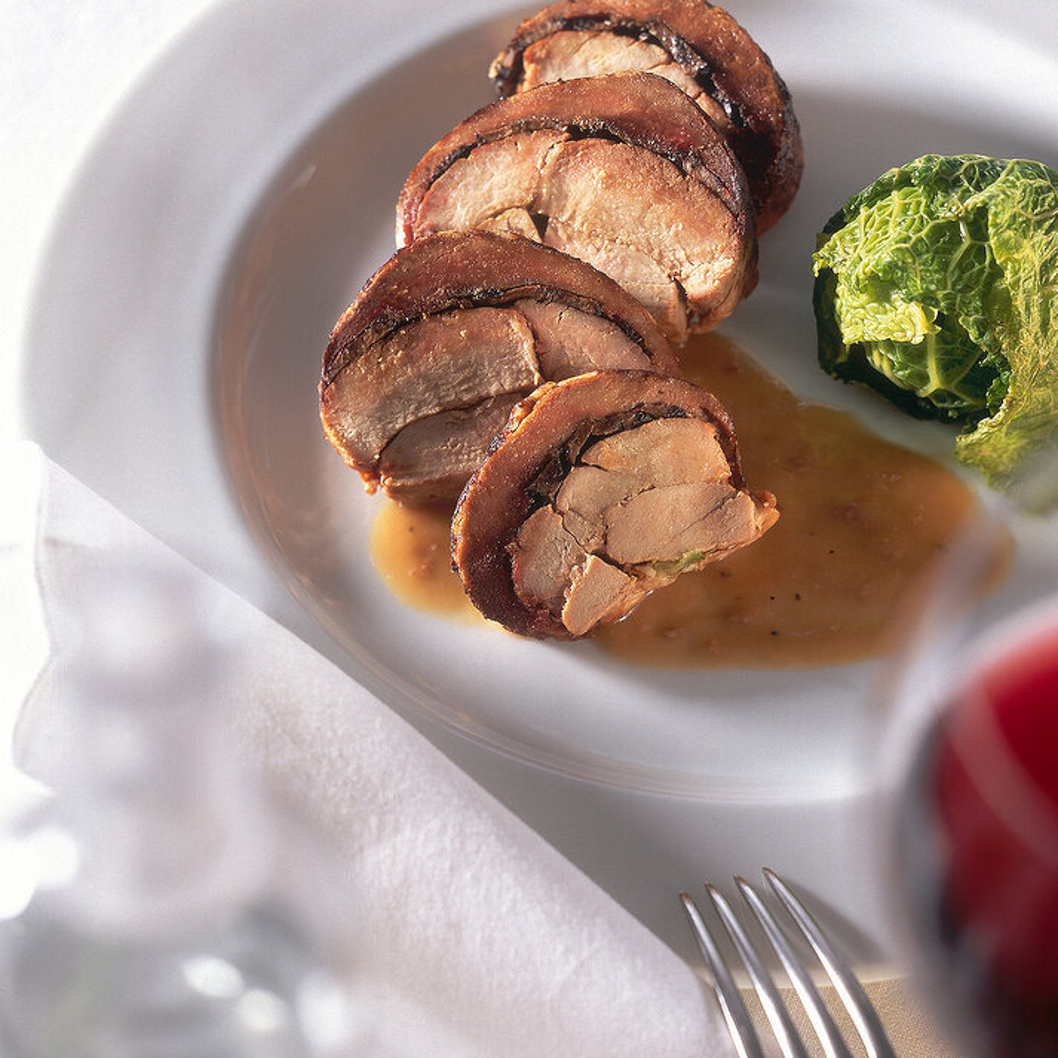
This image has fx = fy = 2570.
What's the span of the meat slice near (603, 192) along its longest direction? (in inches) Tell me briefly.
3 in.
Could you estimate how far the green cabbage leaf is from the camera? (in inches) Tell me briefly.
I'd say 21 in.
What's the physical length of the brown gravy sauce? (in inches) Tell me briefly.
5 in.
